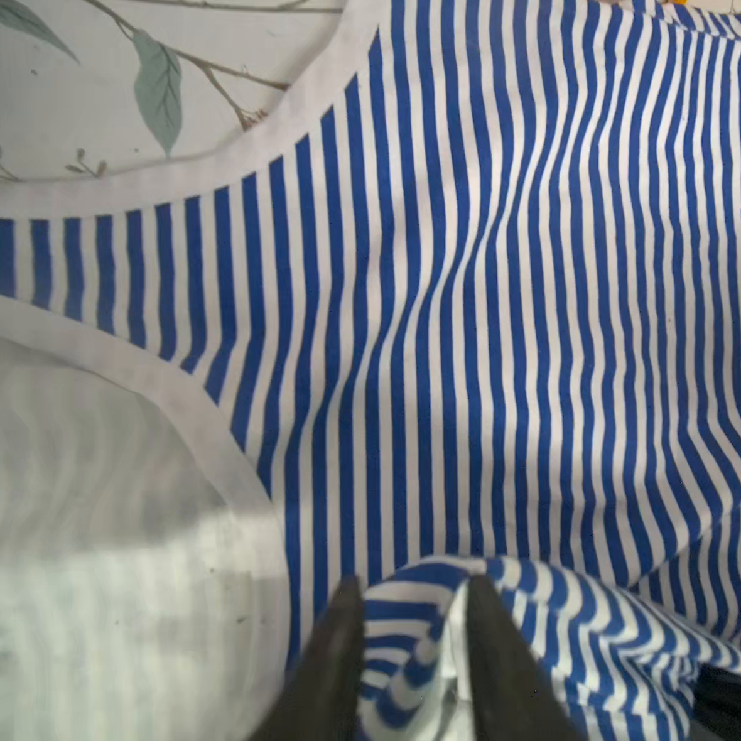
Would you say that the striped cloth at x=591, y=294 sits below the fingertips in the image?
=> No.
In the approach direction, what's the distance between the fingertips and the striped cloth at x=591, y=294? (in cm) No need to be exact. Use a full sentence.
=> The remaining forward travel before the fingers are even with the striped cloth at x=591, y=294 is 10 cm.
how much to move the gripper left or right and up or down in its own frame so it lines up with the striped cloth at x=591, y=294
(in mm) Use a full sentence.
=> In the gripper's frame, pointing the fingers straight at the striped cloth at x=591, y=294 calls for a shift of 64 mm to the right and 34 mm up.
